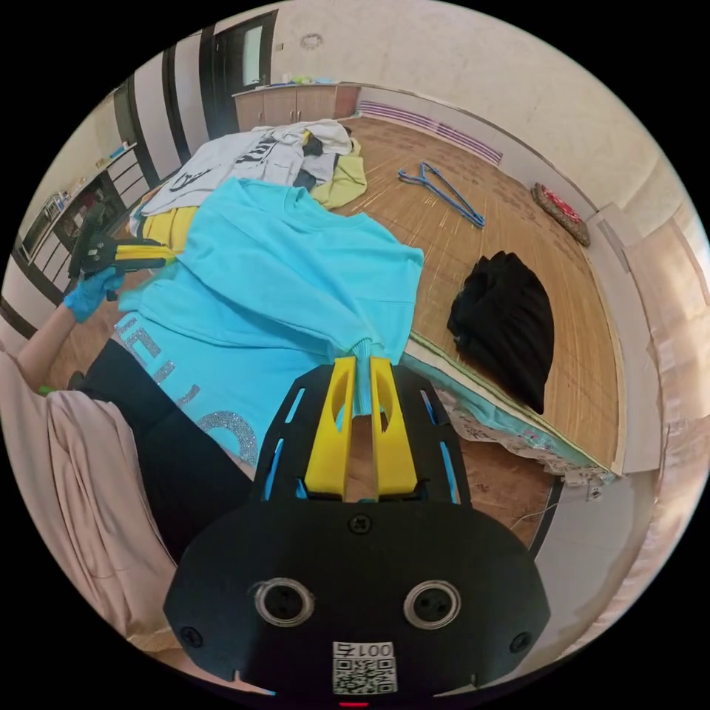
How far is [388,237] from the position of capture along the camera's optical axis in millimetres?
390

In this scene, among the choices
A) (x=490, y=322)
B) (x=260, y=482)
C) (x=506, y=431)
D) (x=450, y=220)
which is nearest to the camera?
(x=260, y=482)

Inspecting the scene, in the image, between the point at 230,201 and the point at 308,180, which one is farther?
the point at 308,180

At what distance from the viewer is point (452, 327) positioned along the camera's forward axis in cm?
35.5

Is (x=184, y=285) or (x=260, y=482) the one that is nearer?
(x=260, y=482)

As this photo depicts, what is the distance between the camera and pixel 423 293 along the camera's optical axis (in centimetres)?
38.2

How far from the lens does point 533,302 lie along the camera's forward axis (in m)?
0.336

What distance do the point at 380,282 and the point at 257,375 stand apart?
253mm

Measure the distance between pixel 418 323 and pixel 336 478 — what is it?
33.4cm

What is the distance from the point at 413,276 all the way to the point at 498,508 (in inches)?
45.93

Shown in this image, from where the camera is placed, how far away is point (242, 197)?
1.087 feet

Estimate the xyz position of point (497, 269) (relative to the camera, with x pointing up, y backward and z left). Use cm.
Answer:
(18.9, -34.8, -29.2)

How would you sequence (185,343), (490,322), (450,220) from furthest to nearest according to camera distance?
(450,220) > (490,322) > (185,343)

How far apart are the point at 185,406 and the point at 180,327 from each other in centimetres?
13.0

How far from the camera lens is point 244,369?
261mm

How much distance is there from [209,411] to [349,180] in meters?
0.656

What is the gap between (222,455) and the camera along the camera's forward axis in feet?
0.593

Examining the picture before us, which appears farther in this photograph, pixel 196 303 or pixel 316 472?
pixel 196 303

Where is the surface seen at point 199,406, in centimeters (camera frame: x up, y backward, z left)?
(-5.7, -21.2, 19.7)

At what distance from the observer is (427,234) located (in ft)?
1.486

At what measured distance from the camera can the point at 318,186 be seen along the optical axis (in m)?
0.429

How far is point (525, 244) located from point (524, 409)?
67.7 cm

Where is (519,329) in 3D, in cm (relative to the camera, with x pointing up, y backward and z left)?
(5.8, -31.2, -30.1)
